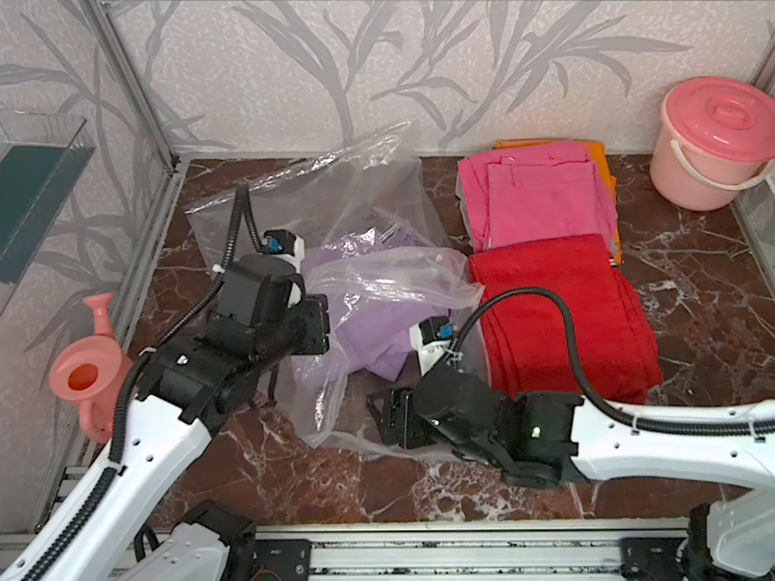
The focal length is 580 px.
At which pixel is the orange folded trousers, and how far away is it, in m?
(603, 167), 1.146 m
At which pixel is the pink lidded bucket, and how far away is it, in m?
(700, 166), 1.026 m
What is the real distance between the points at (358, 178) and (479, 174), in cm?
22.2
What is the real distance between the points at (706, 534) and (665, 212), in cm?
62.8
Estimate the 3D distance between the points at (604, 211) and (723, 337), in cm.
28.2
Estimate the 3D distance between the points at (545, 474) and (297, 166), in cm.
80.8
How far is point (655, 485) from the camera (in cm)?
82.1
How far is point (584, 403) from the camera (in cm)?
55.3
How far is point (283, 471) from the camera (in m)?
0.835
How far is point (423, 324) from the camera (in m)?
0.707
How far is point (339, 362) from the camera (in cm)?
75.0
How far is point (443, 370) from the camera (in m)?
0.590
